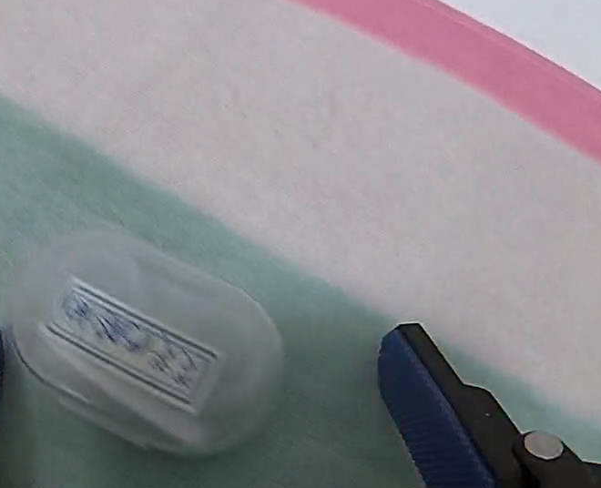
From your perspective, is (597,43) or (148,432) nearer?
(148,432)

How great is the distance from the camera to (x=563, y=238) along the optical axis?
0.150m

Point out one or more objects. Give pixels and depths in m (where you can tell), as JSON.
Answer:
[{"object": "small clear oval case", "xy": [145, 349]}, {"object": "striped cloth", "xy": [273, 112], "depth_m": 0.150}]

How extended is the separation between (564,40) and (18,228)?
7.71 inches

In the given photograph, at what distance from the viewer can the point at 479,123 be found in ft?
0.529

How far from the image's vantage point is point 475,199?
0.492 feet

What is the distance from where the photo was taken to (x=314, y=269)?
13.4 centimetres

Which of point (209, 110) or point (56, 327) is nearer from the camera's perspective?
point (56, 327)

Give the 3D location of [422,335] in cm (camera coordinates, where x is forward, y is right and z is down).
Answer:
(11.2, 2.5, 1.9)

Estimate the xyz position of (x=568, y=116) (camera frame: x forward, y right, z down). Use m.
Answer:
(0.171, 0.092, -0.039)

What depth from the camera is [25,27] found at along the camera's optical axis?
0.485 ft

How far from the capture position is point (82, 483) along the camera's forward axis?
0.105 meters

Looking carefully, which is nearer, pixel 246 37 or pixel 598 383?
pixel 598 383

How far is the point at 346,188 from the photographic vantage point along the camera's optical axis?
0.473 feet

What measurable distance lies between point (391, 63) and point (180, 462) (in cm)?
12.6

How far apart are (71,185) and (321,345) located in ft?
0.237

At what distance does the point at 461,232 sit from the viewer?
145 mm

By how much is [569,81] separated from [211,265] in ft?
0.462
